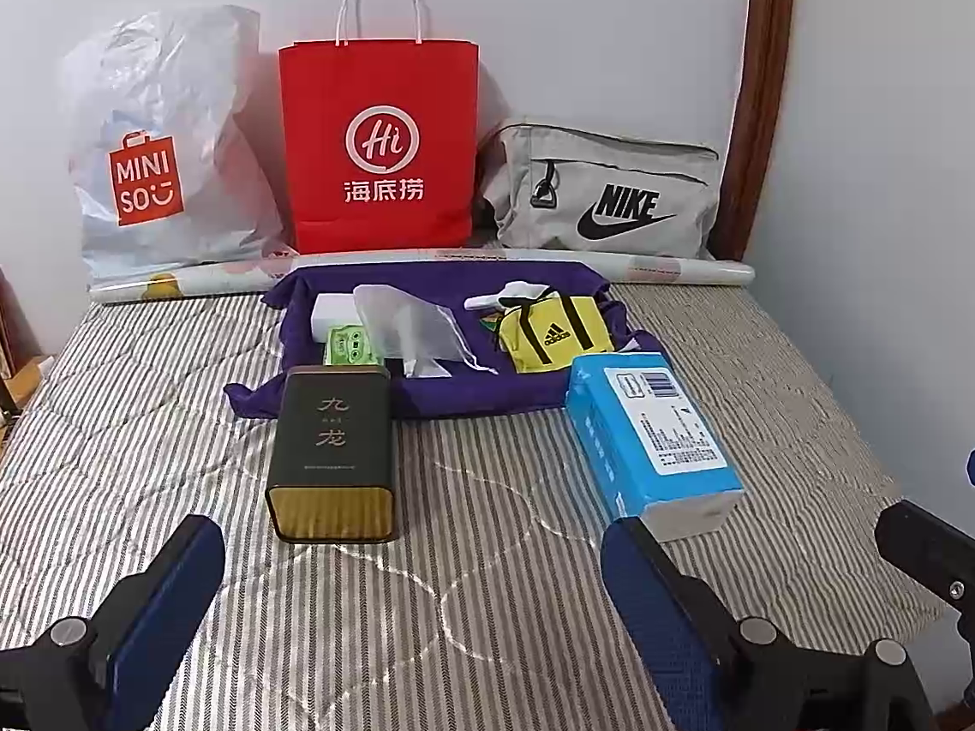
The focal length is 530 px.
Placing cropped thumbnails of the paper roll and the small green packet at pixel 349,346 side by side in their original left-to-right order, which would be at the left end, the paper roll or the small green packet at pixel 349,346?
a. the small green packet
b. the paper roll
a

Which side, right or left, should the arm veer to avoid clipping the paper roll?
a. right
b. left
b

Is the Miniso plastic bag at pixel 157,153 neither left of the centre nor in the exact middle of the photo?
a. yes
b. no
b

